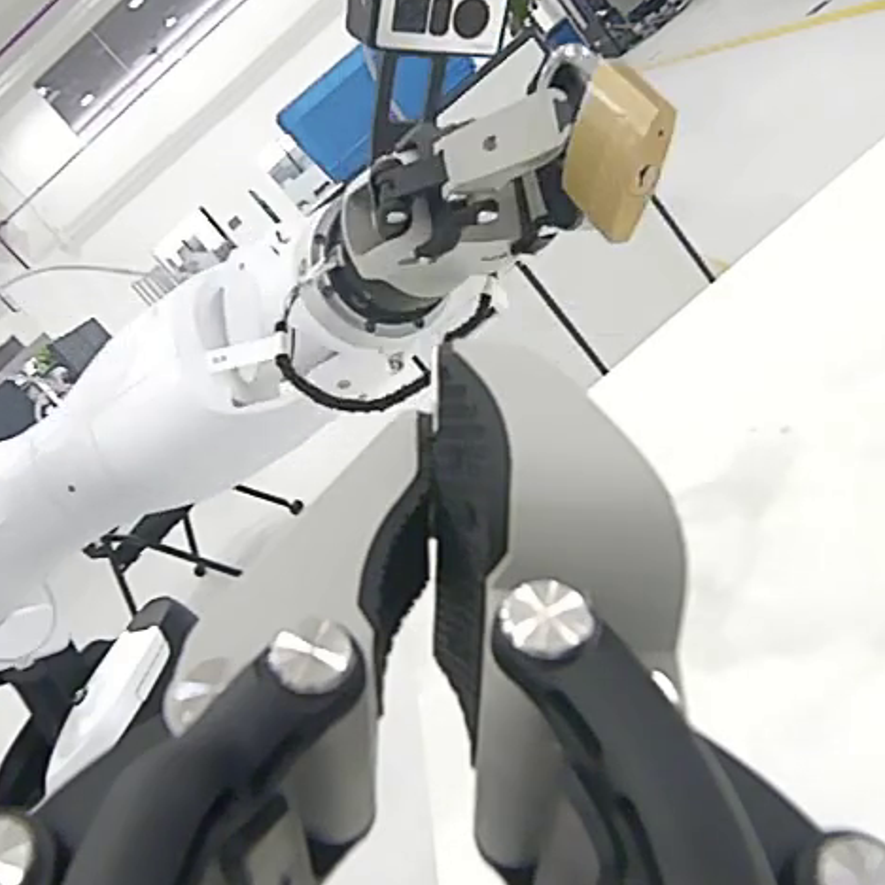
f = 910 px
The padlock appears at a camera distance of 28 centimeters.
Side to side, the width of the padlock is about 3 centimeters.
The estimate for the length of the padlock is 5 centimeters.
